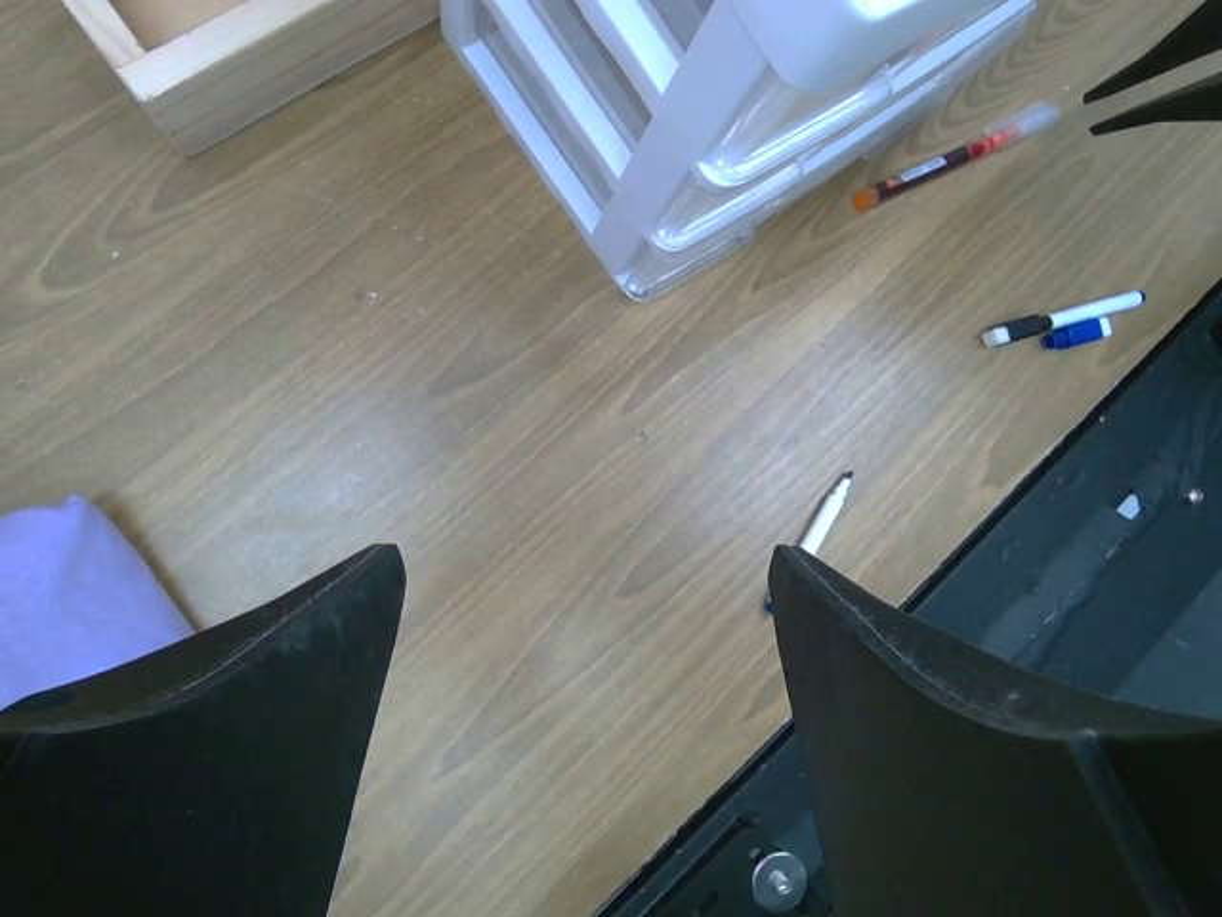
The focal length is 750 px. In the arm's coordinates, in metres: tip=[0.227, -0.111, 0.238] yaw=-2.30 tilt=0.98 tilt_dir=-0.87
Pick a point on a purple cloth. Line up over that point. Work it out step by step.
Purple cloth: at (86, 610)
Going straight down, the gripper lands at: (514, 547)
Error right in the picture ≈ -0.174 m
Error up in the picture ≈ -0.024 m
Picture right, in the arm's axes = (cos(yaw), sin(yaw)) = (cos(-2.30), sin(-2.30)) = (-0.666, -0.746)
Picture up, in the arm's axes = (-sin(yaw), cos(yaw)) = (0.746, -0.666)
Move = error right × picture right + error up × picture up = -0.174 × (-0.666, -0.746) + (-0.024) × (0.746, -0.666) = (0.098, 0.146) m
Goal = tip + move = (0.227, -0.111) + (0.098, 0.146) = (0.325, 0.035) m
Length of the move = √(0.098² + 0.146²) = 0.176 m
Lined up to begin with (within 0.02 m)? 0.176 ≥ 0.02, so no
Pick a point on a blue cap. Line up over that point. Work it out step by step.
Blue cap: at (1096, 329)
Going straight down, the gripper lands at: (514, 547)
Error right in the picture ≈ 0.333 m
Error up in the picture ≈ 0.123 m
Picture right, in the arm's axes = (cos(yaw), sin(yaw)) = (cos(-2.30), sin(-2.30)) = (-0.666, -0.746)
Picture up, in the arm's axes = (-sin(yaw), cos(yaw)) = (0.746, -0.666)
Move = error right × picture right + error up × picture up = 0.333 × (-0.666, -0.746) + 0.123 × (0.746, -0.666) = (-0.130, -0.330) m
Goal = tip + move = (0.227, -0.111) + (-0.130, -0.330) = (0.097, -0.441) m
Length of the move = √((-0.130)² + (-0.330)²) = 0.355 m
Lined up to begin with (within 0.02 m)? 0.355 ≥ 0.02, so no
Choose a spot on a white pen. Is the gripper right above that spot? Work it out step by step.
White pen: at (1033, 325)
Going straight down, the gripper lands at: (514, 547)
Error right in the picture ≈ 0.290 m
Error up in the picture ≈ 0.122 m
Picture right, in the arm's axes = (cos(yaw), sin(yaw)) = (cos(-2.30), sin(-2.30)) = (-0.666, -0.746)
Picture up, in the arm's axes = (-sin(yaw), cos(yaw)) = (0.746, -0.666)
Move = error right × picture right + error up × picture up = 0.290 × (-0.666, -0.746) + 0.122 × (0.746, -0.666) = (-0.102, -0.298) m
Goal = tip + move = (0.227, -0.111) + (-0.102, -0.298) = (0.125, -0.409) m
Length of the move = √((-0.102)² + (-0.298)²) = 0.315 m
Lined up (within 0.02 m)? 0.315 ≥ 0.02, so no
